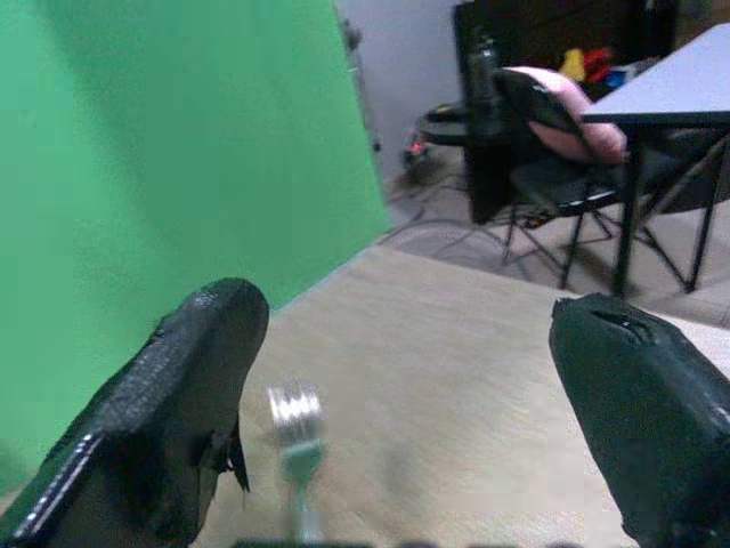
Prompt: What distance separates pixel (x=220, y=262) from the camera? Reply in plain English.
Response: I'd estimate 37.8 centimetres.

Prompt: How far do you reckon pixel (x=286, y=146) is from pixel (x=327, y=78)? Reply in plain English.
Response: About 7.4 centimetres apart.

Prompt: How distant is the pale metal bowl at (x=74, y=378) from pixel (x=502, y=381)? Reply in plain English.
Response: I can't see the pale metal bowl here.

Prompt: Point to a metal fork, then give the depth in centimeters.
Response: (x=294, y=426), 30.9 centimetres

